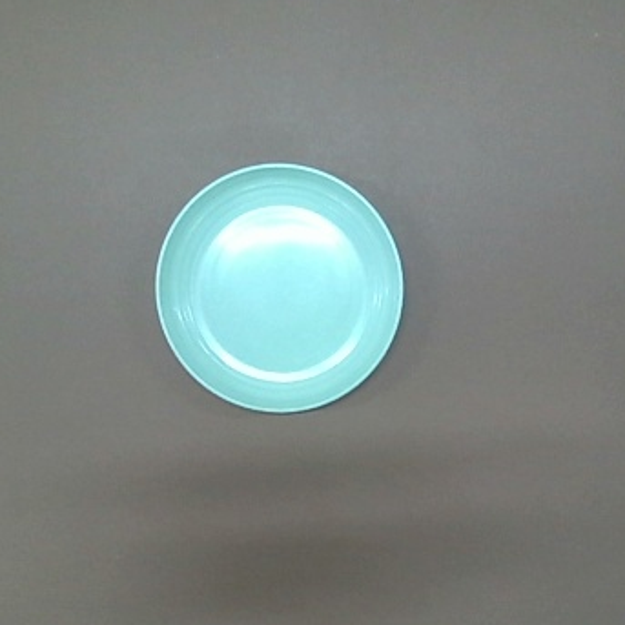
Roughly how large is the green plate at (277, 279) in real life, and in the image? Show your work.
True span ≈ 19.7 cm
Opposite edges: (279, 164), (279, 410)
Apparent span = 410 - 164 = 246 px
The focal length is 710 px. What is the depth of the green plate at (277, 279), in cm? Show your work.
Distance = focal length · true span / apparent span = 710 · 19.7 / 246 = 56.9 cm
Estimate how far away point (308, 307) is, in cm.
58.8
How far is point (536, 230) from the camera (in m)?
0.58
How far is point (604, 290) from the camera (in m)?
0.59
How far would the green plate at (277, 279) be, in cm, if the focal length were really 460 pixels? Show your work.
Distance = focal length · true span / apparent span = 460 · 19.7 / 246 = 36.8 cm
